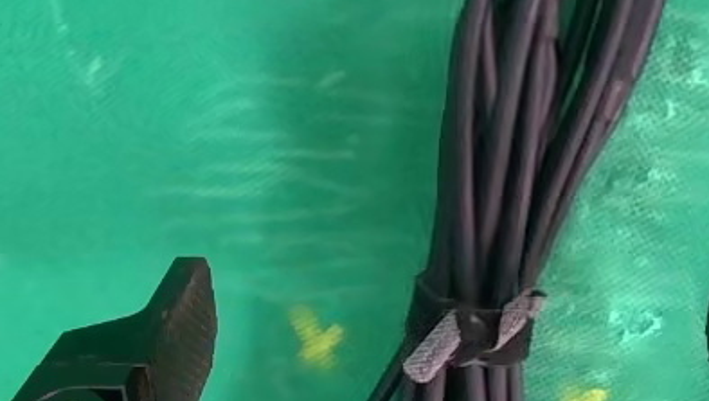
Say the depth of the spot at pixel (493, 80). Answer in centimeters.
14
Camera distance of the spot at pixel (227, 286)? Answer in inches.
7
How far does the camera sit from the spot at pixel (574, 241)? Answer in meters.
0.17
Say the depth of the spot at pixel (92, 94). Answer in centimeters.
17
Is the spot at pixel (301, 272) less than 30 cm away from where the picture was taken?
yes
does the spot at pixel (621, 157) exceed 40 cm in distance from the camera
no
